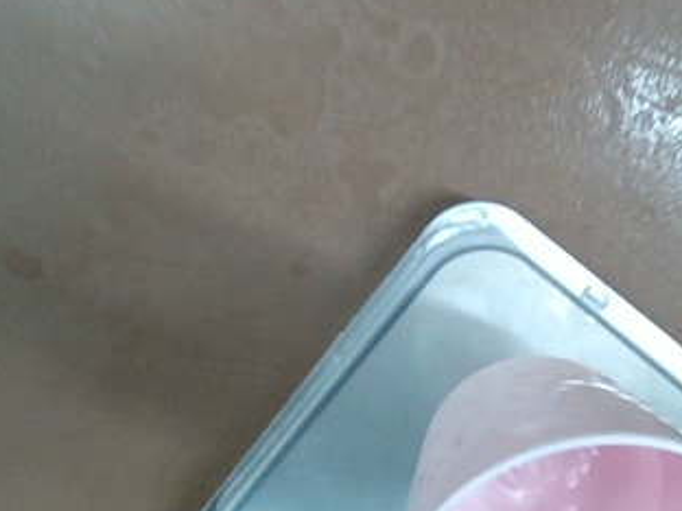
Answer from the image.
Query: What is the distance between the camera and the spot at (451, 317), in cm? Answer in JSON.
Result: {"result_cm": 25.2}
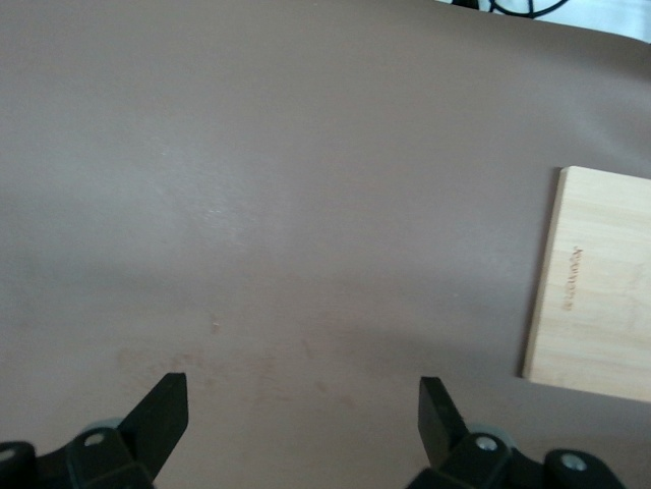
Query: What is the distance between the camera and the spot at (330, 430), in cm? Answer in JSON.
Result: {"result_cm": 44.1}
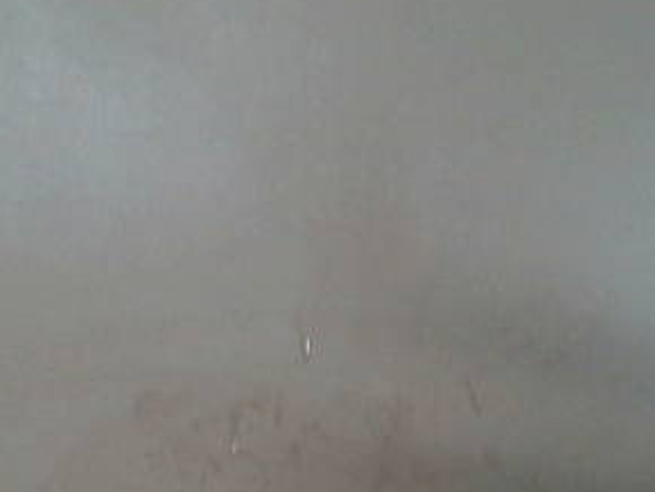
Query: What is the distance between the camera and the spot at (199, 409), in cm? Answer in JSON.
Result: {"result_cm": 54.9}
